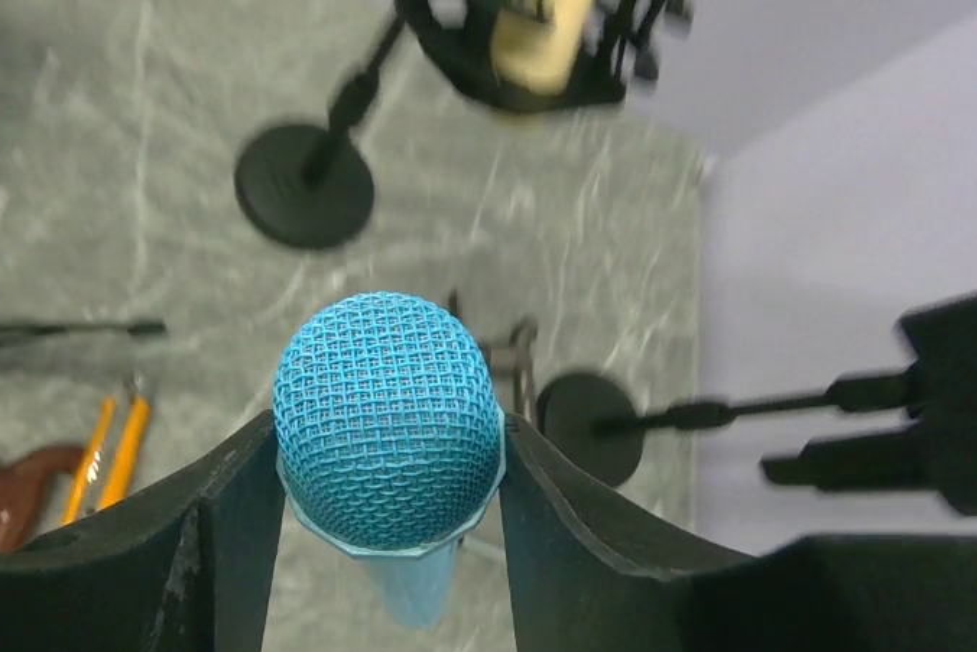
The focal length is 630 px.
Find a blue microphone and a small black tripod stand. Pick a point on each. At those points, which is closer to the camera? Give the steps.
Blue microphone: pixel (385, 404), depth ≈ 11.6 cm
Small black tripod stand: pixel (304, 181), depth ≈ 47.8 cm
Compare the depths: 11.6 < 47.8
Answer: blue microphone
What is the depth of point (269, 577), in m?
0.127
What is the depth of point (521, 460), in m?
0.111
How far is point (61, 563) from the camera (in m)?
0.058
